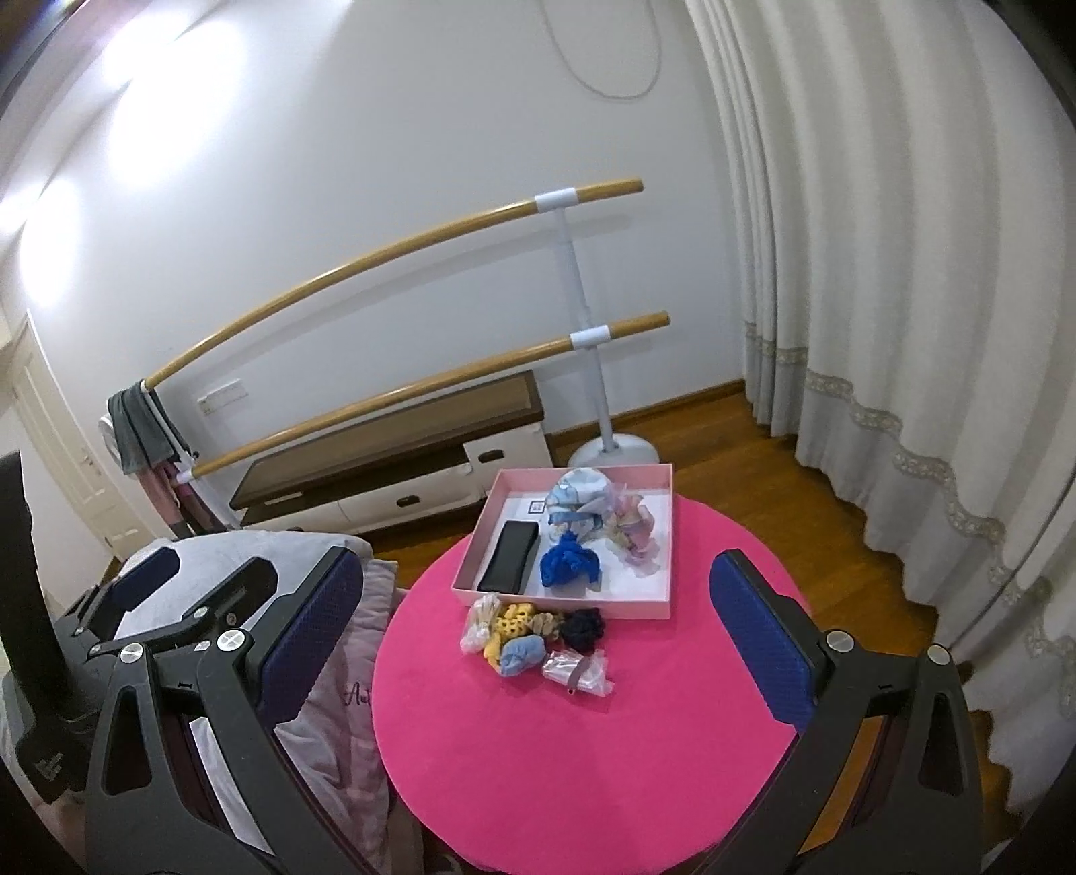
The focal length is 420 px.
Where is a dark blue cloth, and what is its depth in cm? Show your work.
Location: (565, 560)
Edges: (540, 560), (596, 555)
Apparent span = sqrt((596 - 540)^2 + (560 - 555)^2) = 56 px
Actual span: about 7.4 cm
Distance = focal length * actual span / apparent span = 420 * 7.4 / 56 = 55.5 cm
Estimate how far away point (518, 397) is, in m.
1.55
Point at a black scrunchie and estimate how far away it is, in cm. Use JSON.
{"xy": [580, 630], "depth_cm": 44.3}
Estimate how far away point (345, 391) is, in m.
1.61
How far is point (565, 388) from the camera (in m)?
1.74
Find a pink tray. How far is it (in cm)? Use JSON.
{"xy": [510, 497], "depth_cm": 70.4}
